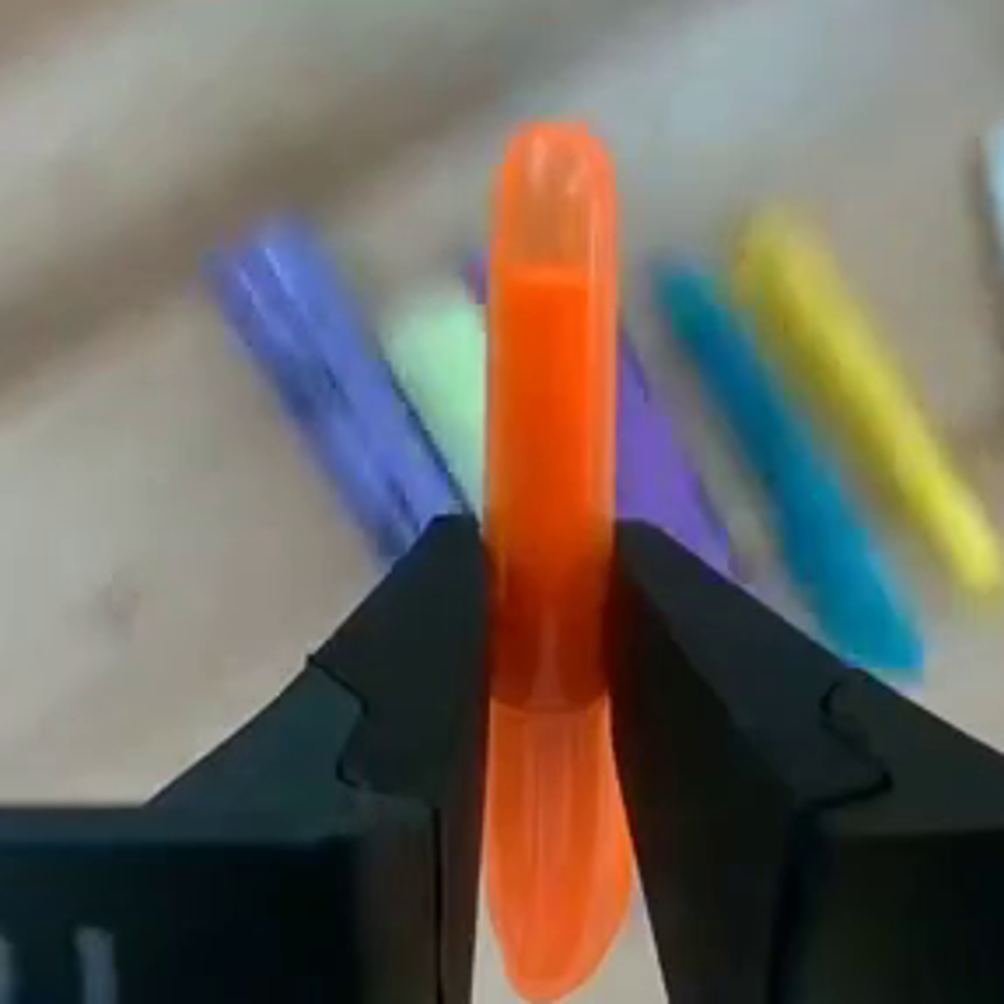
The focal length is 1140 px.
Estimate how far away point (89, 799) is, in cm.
19.3
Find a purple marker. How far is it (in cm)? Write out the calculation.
Pixel: (281, 292)
Opposite edges: (291, 415), (380, 359)
Apparent span = sqrt((380 - 291)**2 + (415 - 359)**2) = 105 px
Actual span ~ 1.6 cm
Depth = focal length * actual span / apparent span = 1140 * 1.6 / 105 = 17.4 cm
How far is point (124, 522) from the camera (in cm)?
18.7
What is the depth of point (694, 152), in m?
0.191
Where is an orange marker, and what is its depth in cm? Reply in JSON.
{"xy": [536, 515], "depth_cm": 10.3}
